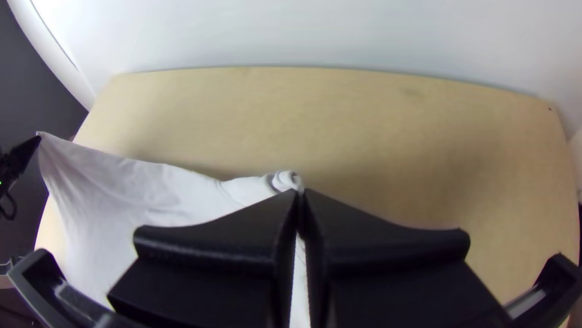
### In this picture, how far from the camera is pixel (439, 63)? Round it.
Looks like 32 cm.

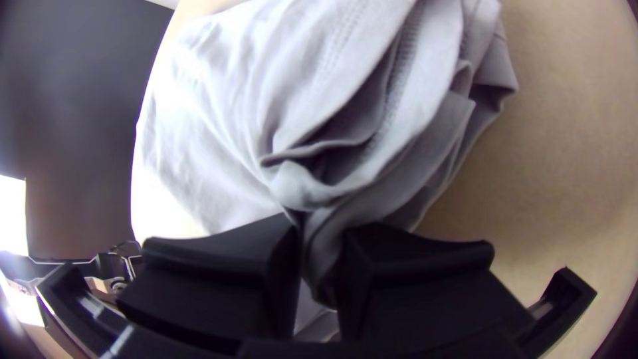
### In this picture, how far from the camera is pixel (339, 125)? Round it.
Looks like 8 cm.

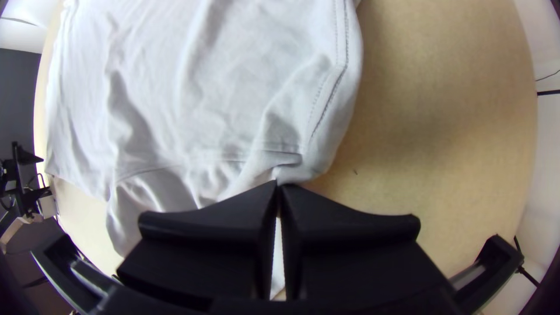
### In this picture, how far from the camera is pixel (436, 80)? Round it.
Looks like 11 cm.

